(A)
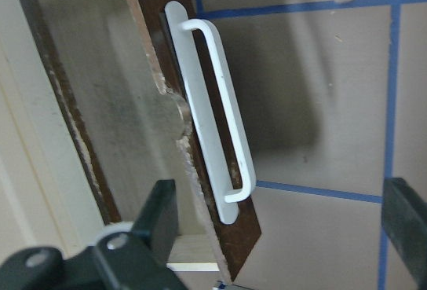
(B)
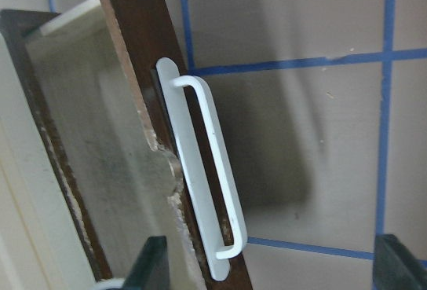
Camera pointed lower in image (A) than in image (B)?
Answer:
yes
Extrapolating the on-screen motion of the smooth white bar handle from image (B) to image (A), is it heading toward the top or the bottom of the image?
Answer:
the top
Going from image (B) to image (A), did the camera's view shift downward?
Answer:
yes
